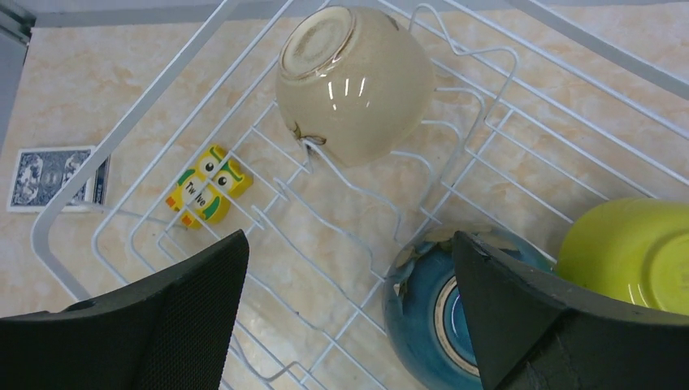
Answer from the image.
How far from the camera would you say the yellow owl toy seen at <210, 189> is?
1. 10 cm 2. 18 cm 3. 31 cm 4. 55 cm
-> 3
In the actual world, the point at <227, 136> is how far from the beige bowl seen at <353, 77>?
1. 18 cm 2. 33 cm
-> 1
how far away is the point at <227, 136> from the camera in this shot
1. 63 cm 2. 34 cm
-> 2
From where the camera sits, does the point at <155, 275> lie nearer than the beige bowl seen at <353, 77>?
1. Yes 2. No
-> 1
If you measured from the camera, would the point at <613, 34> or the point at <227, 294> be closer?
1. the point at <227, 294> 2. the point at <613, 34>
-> 1
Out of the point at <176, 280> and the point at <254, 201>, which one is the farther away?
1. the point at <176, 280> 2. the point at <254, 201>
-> 2
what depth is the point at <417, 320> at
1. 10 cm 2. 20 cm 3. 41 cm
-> 2
